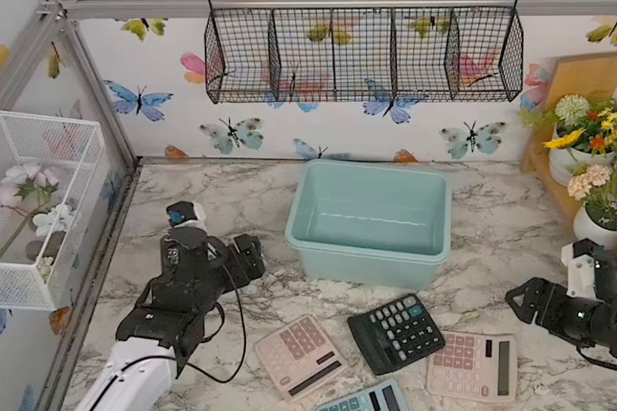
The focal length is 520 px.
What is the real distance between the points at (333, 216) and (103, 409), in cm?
69.7
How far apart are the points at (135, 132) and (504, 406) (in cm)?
96.7
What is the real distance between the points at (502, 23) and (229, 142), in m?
0.653
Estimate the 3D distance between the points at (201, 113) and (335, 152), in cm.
32.0
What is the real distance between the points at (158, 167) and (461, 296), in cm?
75.1
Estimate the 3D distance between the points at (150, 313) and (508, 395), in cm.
57.2
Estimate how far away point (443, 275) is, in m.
1.038
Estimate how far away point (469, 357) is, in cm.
90.9
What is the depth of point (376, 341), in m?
0.923
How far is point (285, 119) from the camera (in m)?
1.168
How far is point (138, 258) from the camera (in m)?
1.066
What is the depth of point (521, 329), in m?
0.963
